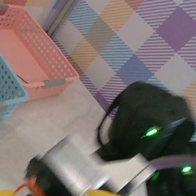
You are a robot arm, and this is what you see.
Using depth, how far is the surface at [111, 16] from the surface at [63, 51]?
My estimate is 22.2 centimeters.
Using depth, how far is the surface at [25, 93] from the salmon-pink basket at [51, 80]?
My estimate is 10.0 centimeters.
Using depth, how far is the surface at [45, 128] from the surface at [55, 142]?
My estimate is 4.3 centimeters.
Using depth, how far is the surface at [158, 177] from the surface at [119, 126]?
My estimate is 7.9 centimeters.
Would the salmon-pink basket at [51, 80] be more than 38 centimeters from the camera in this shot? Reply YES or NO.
YES.
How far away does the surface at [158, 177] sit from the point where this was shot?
Roughly 29.7 centimeters from the viewpoint.
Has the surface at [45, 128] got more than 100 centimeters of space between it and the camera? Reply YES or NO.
NO.
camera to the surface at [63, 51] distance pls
100.3 centimeters or so.
